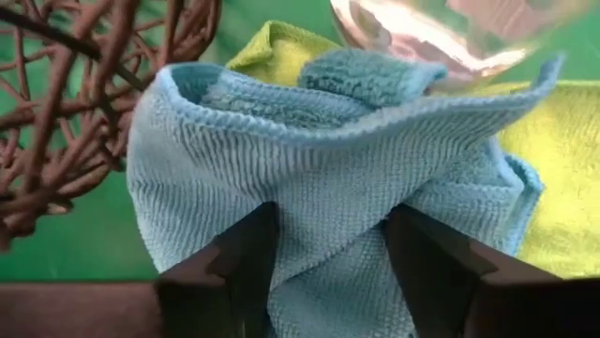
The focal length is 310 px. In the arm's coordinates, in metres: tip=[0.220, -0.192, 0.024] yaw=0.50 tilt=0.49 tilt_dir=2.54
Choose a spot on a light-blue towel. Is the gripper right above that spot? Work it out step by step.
Light-blue towel: at (319, 178)
Going straight down, the gripper lands at: (328, 222)
Offset right in the picture ≈ 0.000 m
Offset up in the picture ≈ 0.015 m
Picture right, in the arm's axes = (cos(yaw), sin(yaw)) = (cos(0.50), sin(0.50)) = (0.878, 0.479)
Picture up, in the arm's axes = (-sin(yaw), cos(yaw)) = (-0.479, 0.878)
Move = offset right × picture right + offset up × picture up = 0.000 × (0.878, 0.479) + 0.015 × (-0.479, 0.878) = (-0.007, 0.013) m
Target = tip + move = (0.220, -0.192) + (-0.007, 0.013) = (0.213, -0.179) m
Distance to move = √((-0.007)² + 0.013²) = 0.015 m
Lined up (within 0.02 m)? 0.015 < 0.02, so yes
